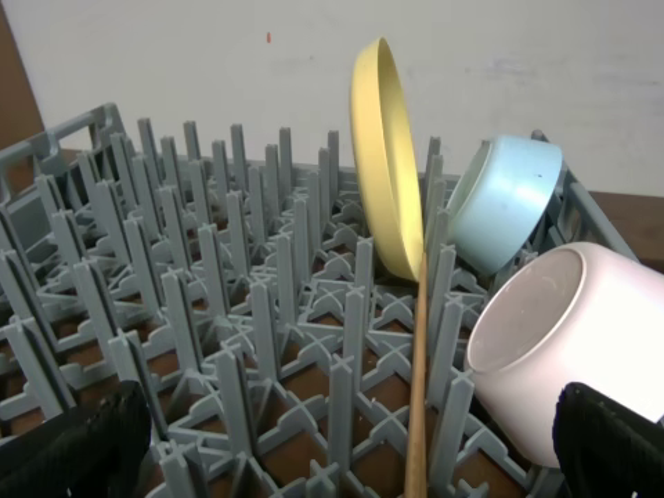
From the fingertips, how far forward (along the gripper axis) is the chopstick? Roughly is fine.
11 cm or so.
distance from camera to the yellow plate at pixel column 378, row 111? Roughly is fine.
Around 27 cm.
What distance lies between the white bowl at pixel column 589, row 320 and the tips of the gripper? Roughly is fine.
15 cm away.
Which way in the onboard image, up or down, gets the tool pointing at the chopstick?
Down from the camera's view.
lateral/vertical alignment correction for the yellow plate
Roughly is fine.
The offset is 2 cm right and 3 cm up.
Give the horizontal offset in the image from the fingertips to the chopstick. Roughly is fine.
Roughly 4 cm right for the chopstick.
